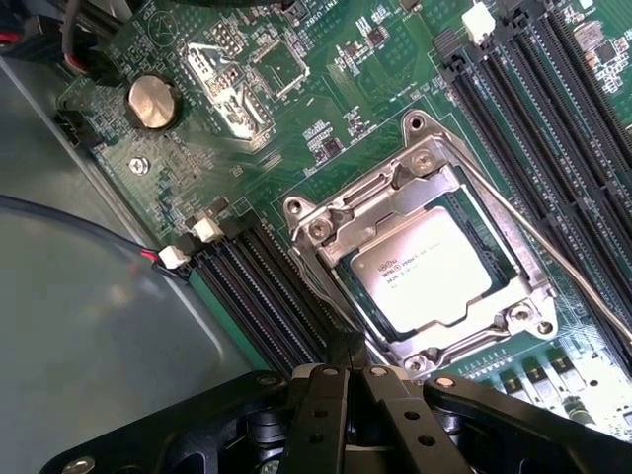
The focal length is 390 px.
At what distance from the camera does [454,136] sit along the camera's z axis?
0.452ft

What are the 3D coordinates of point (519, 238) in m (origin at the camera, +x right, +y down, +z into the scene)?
(0.077, -0.001, 0.145)

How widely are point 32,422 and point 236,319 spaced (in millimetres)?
85

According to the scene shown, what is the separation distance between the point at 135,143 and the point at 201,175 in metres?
0.032

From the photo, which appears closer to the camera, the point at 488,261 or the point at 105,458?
the point at 105,458

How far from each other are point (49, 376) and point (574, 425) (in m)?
0.135

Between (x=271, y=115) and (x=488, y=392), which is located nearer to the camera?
(x=488, y=392)

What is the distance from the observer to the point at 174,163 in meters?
0.165

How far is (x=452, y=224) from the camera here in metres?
0.143

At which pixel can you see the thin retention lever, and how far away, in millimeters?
(571, 269), 142 millimeters

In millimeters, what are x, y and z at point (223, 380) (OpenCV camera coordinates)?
(-40, 61, 170)

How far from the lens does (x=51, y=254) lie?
0.433ft

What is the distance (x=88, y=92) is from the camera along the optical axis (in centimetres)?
16.3

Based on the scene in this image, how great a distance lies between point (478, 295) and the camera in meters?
0.148

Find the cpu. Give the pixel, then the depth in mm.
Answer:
(423, 269), 149 mm

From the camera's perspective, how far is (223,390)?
0.329ft

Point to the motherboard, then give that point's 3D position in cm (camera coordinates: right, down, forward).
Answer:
(297, 128), at (-0.7, -4.4, 15.1)

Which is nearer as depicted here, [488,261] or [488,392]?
[488,392]

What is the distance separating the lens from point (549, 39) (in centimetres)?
12.3

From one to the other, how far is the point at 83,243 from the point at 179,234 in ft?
0.129
